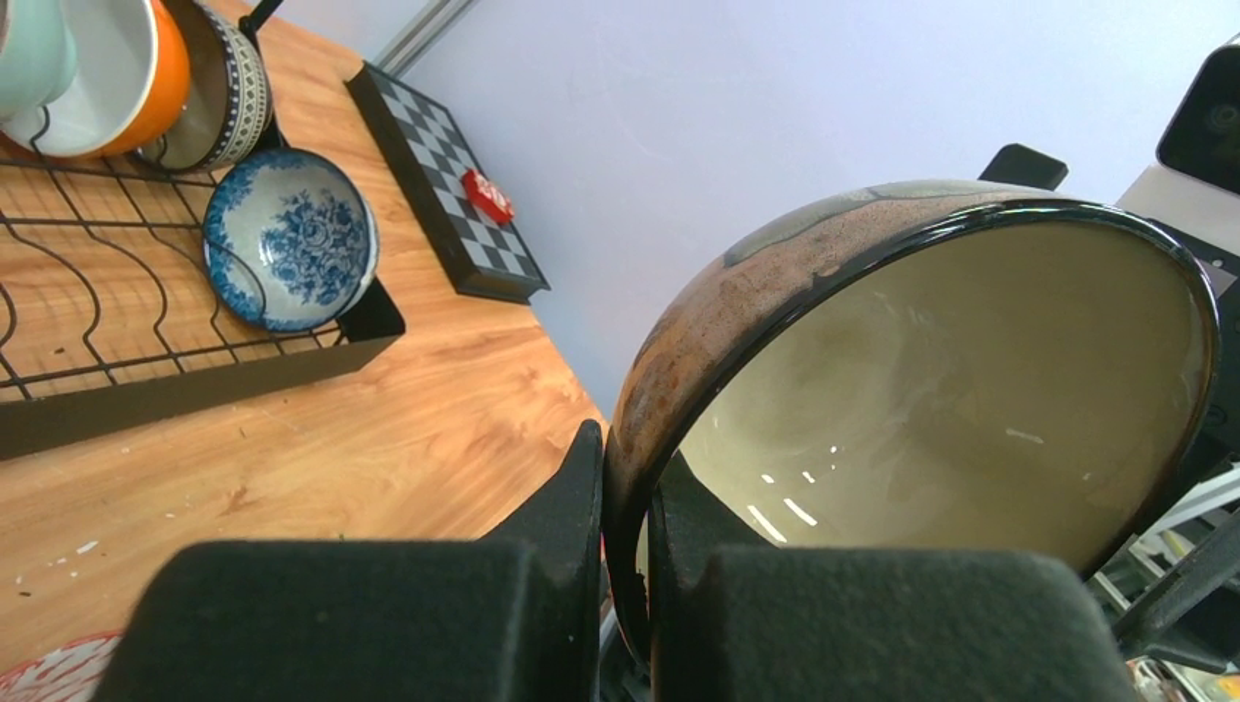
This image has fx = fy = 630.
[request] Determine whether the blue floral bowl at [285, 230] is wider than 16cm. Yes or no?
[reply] No.
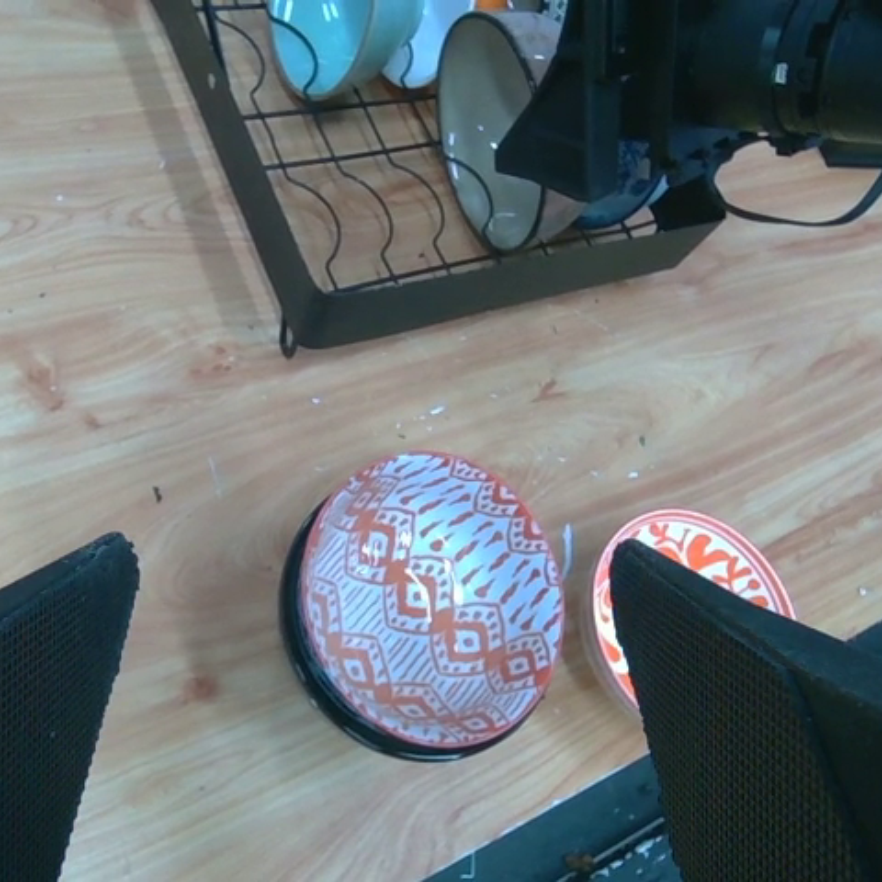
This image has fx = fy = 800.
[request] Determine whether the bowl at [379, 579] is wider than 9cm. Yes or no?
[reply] Yes.
